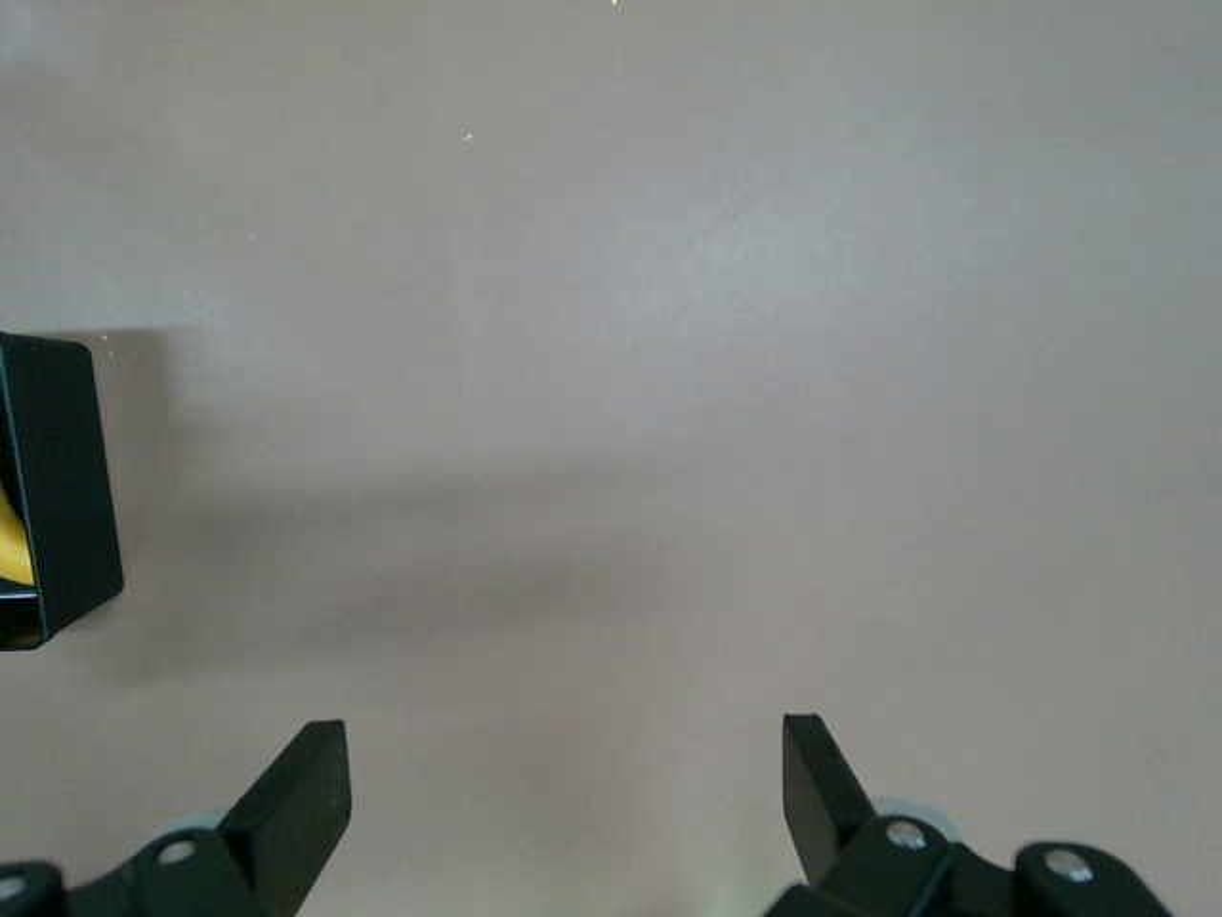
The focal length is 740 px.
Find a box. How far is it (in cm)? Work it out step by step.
Position in the image: (60, 490)
Edge pixels: (62, 341), (62, 629)
Size in the image = 629 − 341 = 288 px
Actual size ≈ 22.7 cm
Depth = focal length × actual size / size in the image = 740 × 22.7 / 288 = 58.3 cm
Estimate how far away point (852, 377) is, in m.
0.609
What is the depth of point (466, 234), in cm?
60.1
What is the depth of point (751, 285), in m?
0.600
